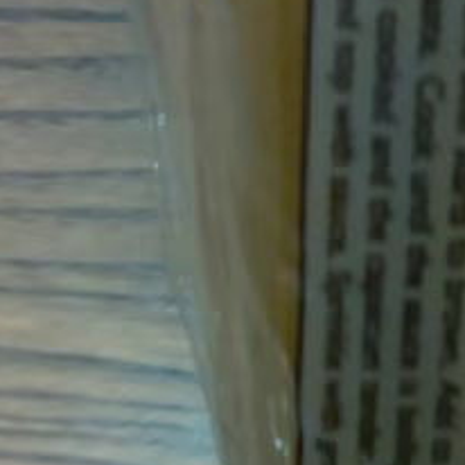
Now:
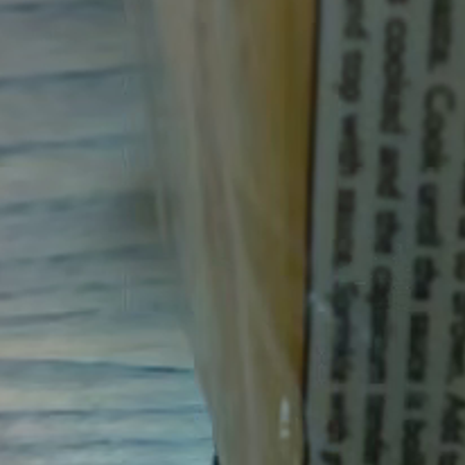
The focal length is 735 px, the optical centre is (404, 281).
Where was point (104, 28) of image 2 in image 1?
out of view
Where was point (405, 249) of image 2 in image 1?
moved
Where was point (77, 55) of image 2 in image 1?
out of view
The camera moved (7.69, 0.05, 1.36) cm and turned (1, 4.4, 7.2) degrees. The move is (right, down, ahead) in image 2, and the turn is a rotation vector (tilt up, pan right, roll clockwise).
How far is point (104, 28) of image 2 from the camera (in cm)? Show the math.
Same point in image 1: out of view, so can't triangulate
Depth by eye ≈ 9.6 cm
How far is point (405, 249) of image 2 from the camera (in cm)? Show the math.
Same point in image 1: it moved, so can't triangulate
Depth by eye ≈ 5.6 cm
